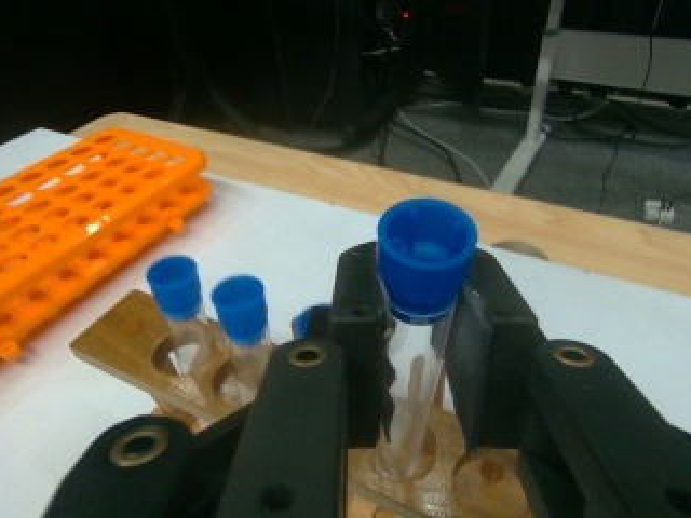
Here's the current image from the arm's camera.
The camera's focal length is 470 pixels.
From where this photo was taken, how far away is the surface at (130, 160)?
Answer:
Roughly 15.0 inches.
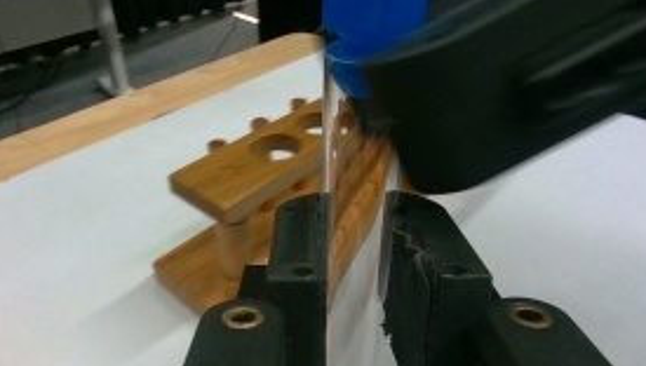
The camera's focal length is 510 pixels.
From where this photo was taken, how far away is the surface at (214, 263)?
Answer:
Roughly 10.4 inches.
